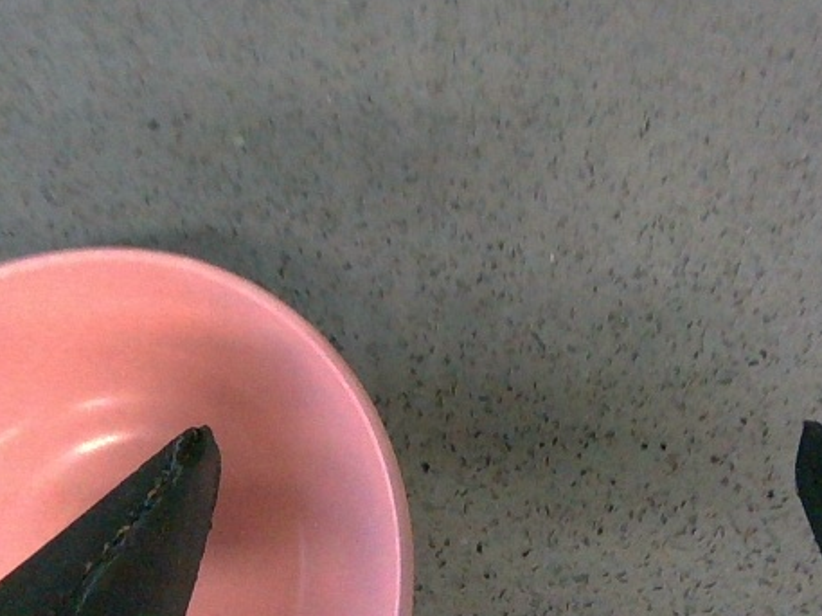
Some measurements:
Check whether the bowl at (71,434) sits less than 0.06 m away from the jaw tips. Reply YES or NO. NO
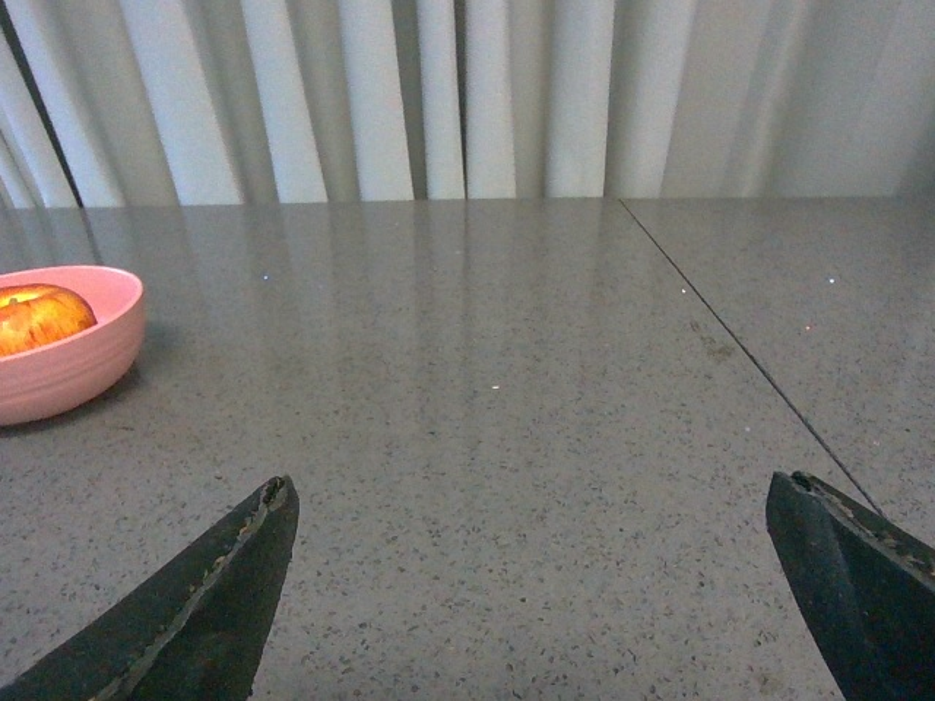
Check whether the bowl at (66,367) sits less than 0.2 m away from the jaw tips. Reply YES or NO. NO
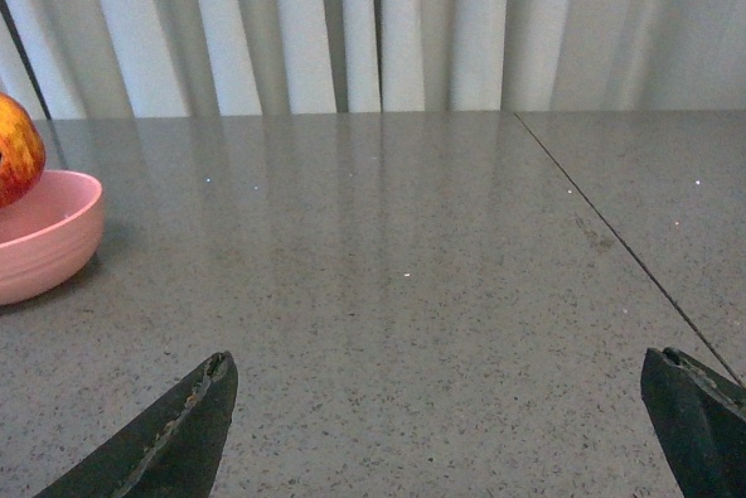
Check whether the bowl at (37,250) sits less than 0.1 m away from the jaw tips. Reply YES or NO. NO
